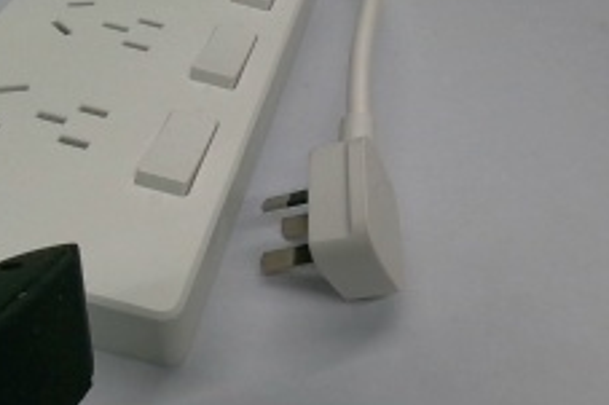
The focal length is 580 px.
(1) Dragging a cursor across the photo from the right edge to the left edge, which would it pass first, the white plug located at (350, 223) or the white plastic power strip?
Solution: the white plug
(2) Which side of the white plastic power strip do I nudge, left or right, so it ends up farther from the middle of the image?
Solution: right
(3) If the photo is flipped horizontally, on which side of the switch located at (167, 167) would the white plug appear: right or left?
Solution: left
(4) If this picture were rotated 90 degrees counterclockwise, which of the white plug or the white plastic power strip would be further left?
Solution: the white plastic power strip
(5) Pushing it away from the image centre, which direction does the switch go: right or left?
Solution: left
